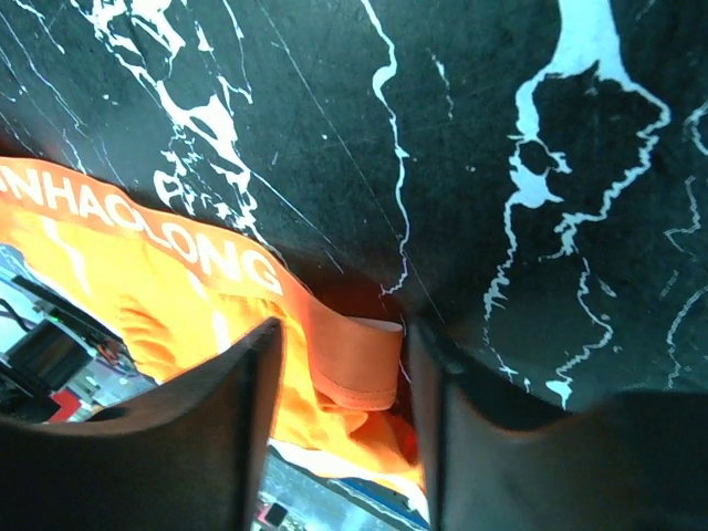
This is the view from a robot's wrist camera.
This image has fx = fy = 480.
Which is closer to where the photo was taken from, pixel (239,202) or pixel (61,206)?
pixel (239,202)
Where along the depth axis is pixel (288,59), counting from the camera? Round it.
4 inches
Estimate the distance that separates pixel (41,121) and pixel (177,169). Round it.
3 inches
How far does pixel (177,169) lie from the point of view of this shot? Round it.
7 inches
Would you say pixel (82,90) is behind pixel (70,330), depth-wise, from the camera's view?
no
Can you measure pixel (70,330) to pixel (239,202)? Round it.
16 inches
What distance separates pixel (61,206) from pixel (82,90)? Round it.
4 inches
